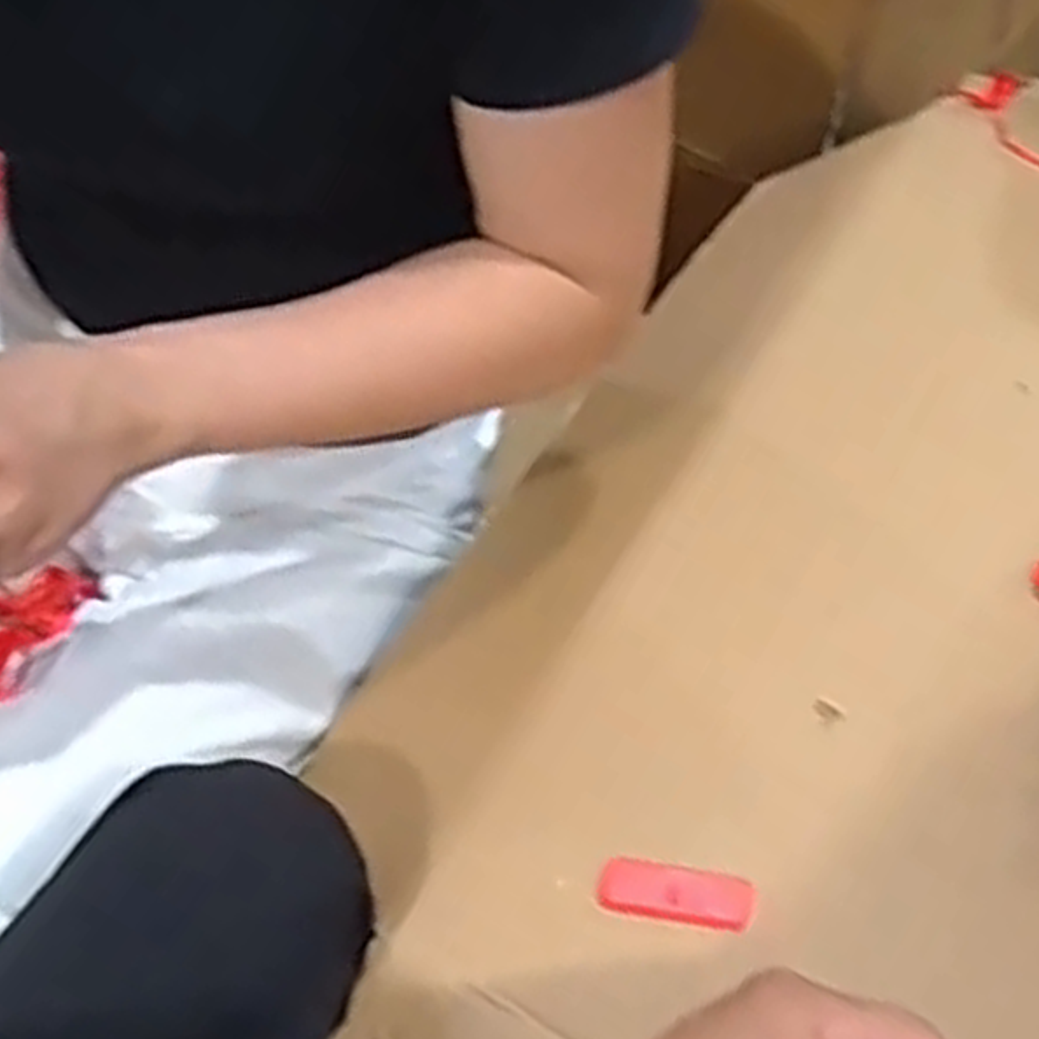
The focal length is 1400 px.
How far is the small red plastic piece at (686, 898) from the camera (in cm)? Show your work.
Opposite edges: (597, 881), (755, 907)
Physical size ~ 6.4 cm
Size in the image = sqrt((755 - 597)**2 + (907 - 881)**2) = 160 px
Distance from the camera = focal length * physical size / size in the image = 1400 * 6.4 / 160 = 56.0 cm
